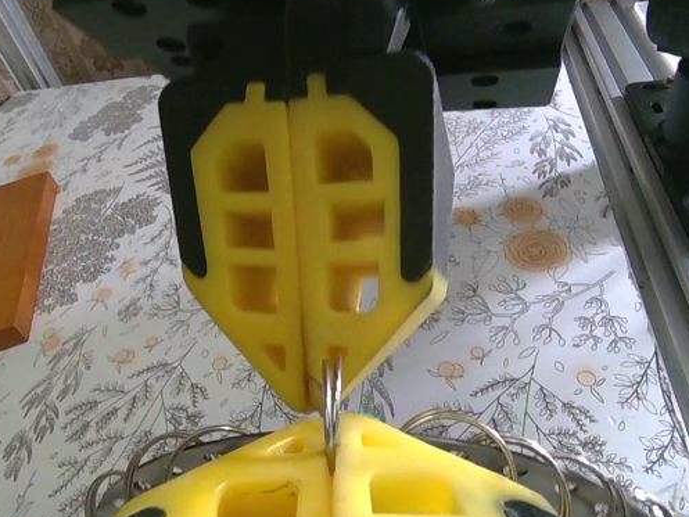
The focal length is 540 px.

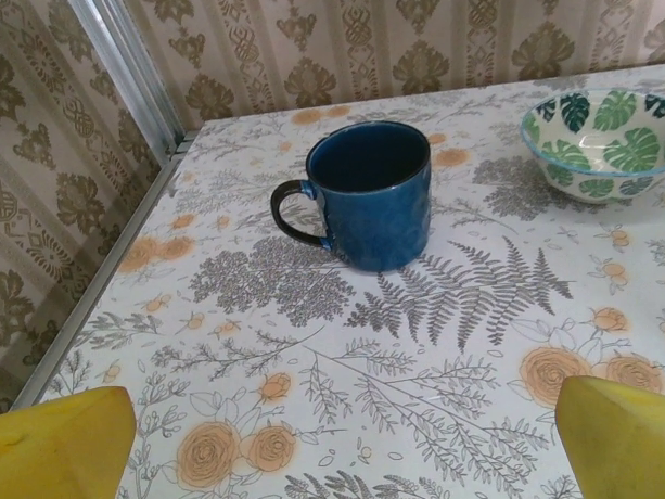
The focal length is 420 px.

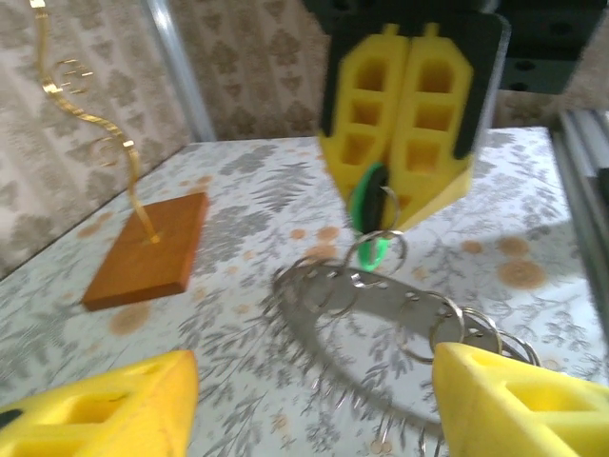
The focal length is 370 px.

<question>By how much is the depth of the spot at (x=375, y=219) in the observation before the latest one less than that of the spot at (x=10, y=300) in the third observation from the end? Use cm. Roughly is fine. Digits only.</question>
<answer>9</answer>
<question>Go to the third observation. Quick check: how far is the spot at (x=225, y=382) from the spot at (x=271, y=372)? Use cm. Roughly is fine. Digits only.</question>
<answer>4</answer>
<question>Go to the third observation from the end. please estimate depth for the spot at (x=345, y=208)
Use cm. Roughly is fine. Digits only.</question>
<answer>10</answer>
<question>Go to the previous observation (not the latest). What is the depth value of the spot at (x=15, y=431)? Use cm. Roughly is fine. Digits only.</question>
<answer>7</answer>
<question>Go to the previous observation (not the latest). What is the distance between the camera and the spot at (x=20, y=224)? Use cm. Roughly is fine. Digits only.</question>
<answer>39</answer>
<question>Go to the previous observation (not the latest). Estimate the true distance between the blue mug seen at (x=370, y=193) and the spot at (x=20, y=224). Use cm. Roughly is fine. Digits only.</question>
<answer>34</answer>
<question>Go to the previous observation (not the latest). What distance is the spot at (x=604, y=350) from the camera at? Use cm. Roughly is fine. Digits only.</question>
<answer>26</answer>
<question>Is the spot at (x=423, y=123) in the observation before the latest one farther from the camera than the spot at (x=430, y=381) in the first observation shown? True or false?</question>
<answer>True</answer>
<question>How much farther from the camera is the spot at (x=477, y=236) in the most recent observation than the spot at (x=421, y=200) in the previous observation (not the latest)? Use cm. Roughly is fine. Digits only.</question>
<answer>11</answer>
